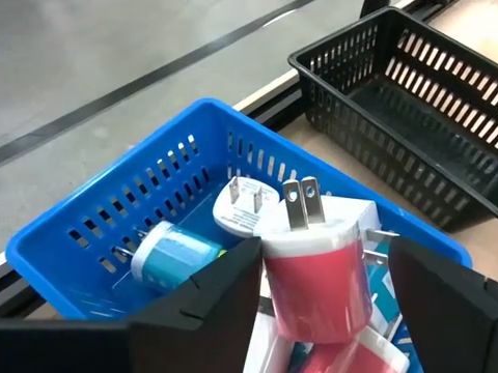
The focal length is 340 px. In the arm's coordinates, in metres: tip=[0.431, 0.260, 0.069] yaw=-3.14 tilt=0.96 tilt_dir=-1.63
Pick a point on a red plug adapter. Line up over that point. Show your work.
Red plug adapter: pixel (315, 280)
Where the gripper would land: (328, 248)
Error right in the image ≈ -0.005 m
Error up in the image ≈ -0.012 m
Image right, in the arm's axes = (cos(yaw), sin(yaw)) = (cos(-3.14), sin(-3.14)) = (-1.000, -0.002)
Image up, in the arm's axes = (-sin(yaw), cos(yaw)) = (0.002, -1.000)
Move = error right · image right + error up · image up = -0.005 · (-1.000, -0.002) + (-0.012) · (0.002, -1.000) = (0.005, 0.012) m
Goal = tip + move = (0.431, 0.260) + (0.005, 0.012) = (0.436, 0.272) m
Length of the move = √(0.005² + 0.012²) = 0.013 m
Lined up before the move (within 0.02 m)? 0.013 < 0.02, so yes
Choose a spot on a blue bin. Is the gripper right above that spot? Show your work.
Blue bin: pixel (98, 222)
Where the gripper would land: (328, 248)
Error right in the image ≈ -0.097 m
Error up in the image ≈ 0.026 m
Image right, in the arm's axes = (cos(yaw), sin(yaw)) = (cos(-3.14), sin(-3.14)) = (-1.000, -0.002)
Image up, in the arm's axes = (-sin(yaw), cos(yaw)) = (0.002, -1.000)
Move = error right · image right + error up · image up = -0.097 · (-1.000, -0.002) + 0.026 · (0.002, -1.000) = (0.097, -0.026) m
Goal = tip + move = (0.431, 0.260) + (0.097, -0.026) = (0.528, 0.234) m
Length of the move = √(0.097² + (-0.026)²) = 0.100 m
Lined up (within 0.02 m)? 0.100 ≥ 0.02, so no
